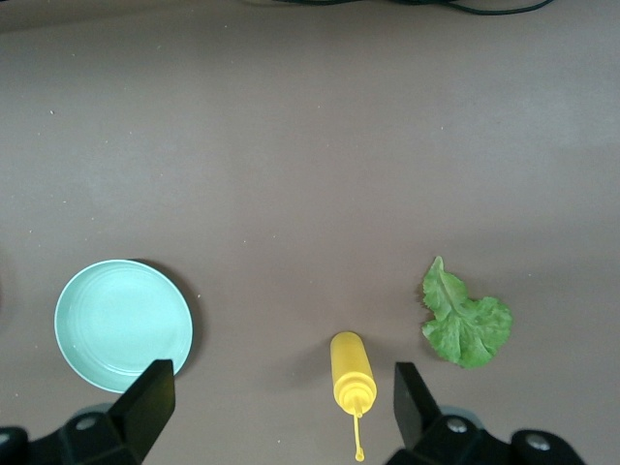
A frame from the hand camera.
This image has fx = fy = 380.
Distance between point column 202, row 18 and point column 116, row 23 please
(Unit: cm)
11.9 centimetres
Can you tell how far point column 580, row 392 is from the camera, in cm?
55.3 centimetres
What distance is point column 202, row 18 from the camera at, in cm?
50.3 centimetres
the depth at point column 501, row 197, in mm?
522 millimetres
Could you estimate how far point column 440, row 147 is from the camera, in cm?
51.6 centimetres
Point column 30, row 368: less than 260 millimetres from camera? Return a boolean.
False
